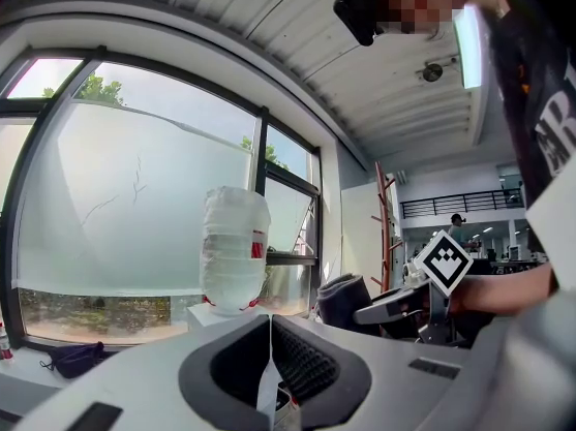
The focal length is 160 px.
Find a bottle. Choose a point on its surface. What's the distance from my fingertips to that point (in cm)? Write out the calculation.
Where the fingertips would meet: at (278, 309), depth ≈ 11.0 cm
Bottle: at (235, 250), depth ≈ 51.6 cm
Ahead = object depth - fingertip depth = 51.6 - 11.0 = 40.6 cm
Right of the fingertips ≈ -11.6 cm
Down from the fingertips ≈ -1.0 cm
Distance = sqrt(ahead^2 + right^2 + down^2) = sqrt(40.6^2 + (-11.6)^2 + (-1.0)^2) = 42.2 cm
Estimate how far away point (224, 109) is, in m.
1.178
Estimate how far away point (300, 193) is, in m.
1.736
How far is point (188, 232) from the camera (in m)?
1.004
